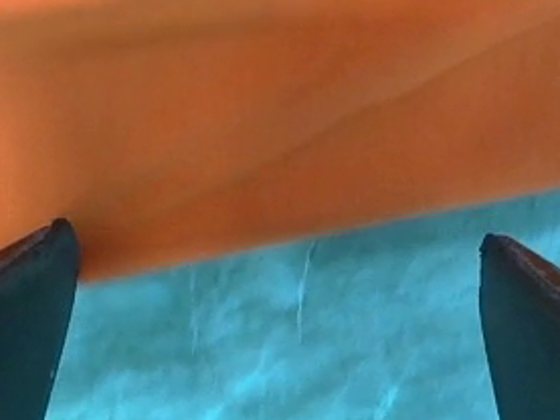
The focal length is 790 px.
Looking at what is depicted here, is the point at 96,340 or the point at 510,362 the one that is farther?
the point at 96,340

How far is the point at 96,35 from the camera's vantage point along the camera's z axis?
0.428ft

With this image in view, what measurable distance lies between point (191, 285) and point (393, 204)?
0.149 feet

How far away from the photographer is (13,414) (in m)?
0.124

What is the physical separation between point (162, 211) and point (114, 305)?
2.6 centimetres

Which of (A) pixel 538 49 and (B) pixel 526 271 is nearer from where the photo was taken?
(B) pixel 526 271

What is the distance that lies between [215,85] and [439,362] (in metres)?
0.090

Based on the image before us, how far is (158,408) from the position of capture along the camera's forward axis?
185 millimetres

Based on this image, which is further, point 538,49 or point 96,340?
point 96,340

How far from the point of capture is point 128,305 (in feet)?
0.555

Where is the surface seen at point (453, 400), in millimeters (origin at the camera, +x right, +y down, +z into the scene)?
(43, 47, 197)

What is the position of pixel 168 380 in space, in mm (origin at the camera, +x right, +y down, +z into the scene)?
(-25, 38, 181)

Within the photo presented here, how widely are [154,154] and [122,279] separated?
0.031 meters

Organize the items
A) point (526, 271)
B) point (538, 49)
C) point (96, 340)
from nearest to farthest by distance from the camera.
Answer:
1. point (526, 271)
2. point (538, 49)
3. point (96, 340)

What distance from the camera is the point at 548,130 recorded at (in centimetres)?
15.8

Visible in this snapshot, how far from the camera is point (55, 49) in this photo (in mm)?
132

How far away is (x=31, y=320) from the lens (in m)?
0.130

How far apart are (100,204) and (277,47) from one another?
4.6 cm

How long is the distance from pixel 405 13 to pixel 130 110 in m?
0.052

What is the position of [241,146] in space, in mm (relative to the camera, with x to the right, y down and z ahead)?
(-7, -12, 150)

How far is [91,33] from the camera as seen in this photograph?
0.425ft

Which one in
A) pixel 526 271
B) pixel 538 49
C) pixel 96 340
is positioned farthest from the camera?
pixel 96 340

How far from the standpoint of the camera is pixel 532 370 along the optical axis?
0.116 m
